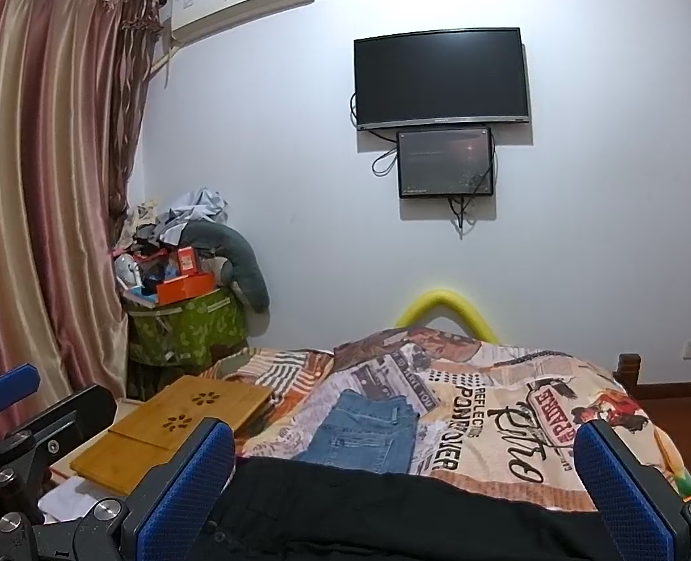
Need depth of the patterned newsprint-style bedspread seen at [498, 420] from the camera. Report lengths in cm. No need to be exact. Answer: 73 cm
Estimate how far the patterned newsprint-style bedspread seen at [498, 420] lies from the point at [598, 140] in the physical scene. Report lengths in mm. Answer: 1355 mm
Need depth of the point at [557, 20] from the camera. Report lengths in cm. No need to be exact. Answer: 134 cm
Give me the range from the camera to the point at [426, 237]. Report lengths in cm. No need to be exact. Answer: 174 cm
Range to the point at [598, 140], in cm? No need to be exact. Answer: 141 cm
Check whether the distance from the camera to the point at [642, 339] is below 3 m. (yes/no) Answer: yes
